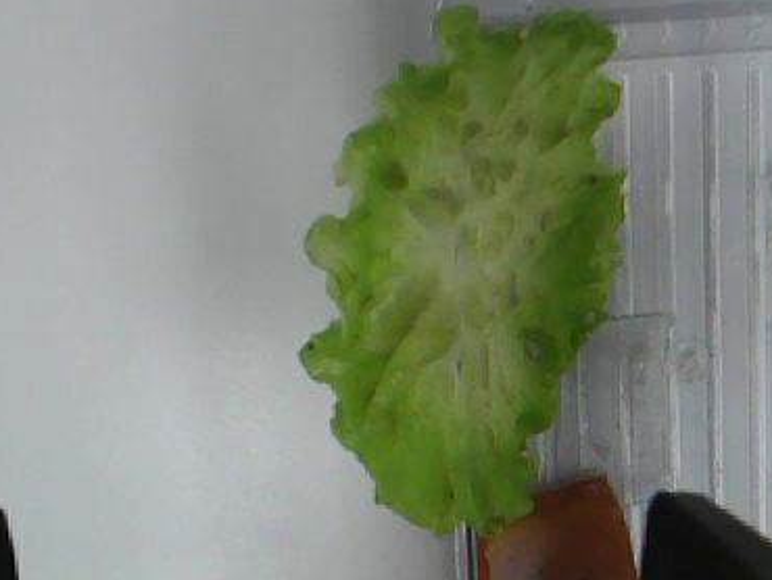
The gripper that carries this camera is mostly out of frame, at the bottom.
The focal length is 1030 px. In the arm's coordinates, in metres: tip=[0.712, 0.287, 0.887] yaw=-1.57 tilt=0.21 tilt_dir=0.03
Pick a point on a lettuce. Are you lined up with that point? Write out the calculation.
Lettuce: at (472, 255)
Going straight down, the gripper lands at: (317, 417)
Error right in the image ≈ 0.033 m
Error up in the image ≈ 0.027 m
Image right, in the arm's axes = (cos(yaw), sin(yaw)) = (cos(-1.57), sin(-1.57)) = (0.001, -1.000)
Image up, in the arm's axes = (-sin(yaw), cos(yaw)) = (1.000, 0.001)
Move = error right × image right + error up × image up = 0.033 × (0.001, -1.000) + 0.027 × (1.000, 0.001) = (0.027, -0.033) m
Target = tip + move = (0.712, 0.287) + (0.027, -0.033) = (0.739, 0.254) m
Length of the move = √(0.027² + (-0.033)²) = 0.043 m
Lined up (within 0.02 m)? 0.043 ≥ 0.02, so no
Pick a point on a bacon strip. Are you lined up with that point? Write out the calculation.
Bacon strip: at (560, 568)
Going straight down, the gripper lands at: (317, 417)
Error right in the image ≈ 0.066 m
Error up in the image ≈ -0.060 m
Image right, in the arm's axes = (cos(yaw), sin(yaw)) = (cos(-1.57), sin(-1.57)) = (0.001, -1.000)
Image up, in the arm's axes = (-sin(yaw), cos(yaw)) = (1.000, 0.001)
Move = error right × image right + error up × image up = 0.066 × (0.001, -1.000) + (-0.060) × (1.000, 0.001) = (-0.060, -0.066) m
Target = tip + move = (0.712, 0.287) + (-0.060, -0.066) = (0.652, 0.221) m
Length of the move = √((-0.060)² + (-0.066)²) = 0.089 m
Lined up (within 0.02 m)? 0.089 ≥ 0.02, so no
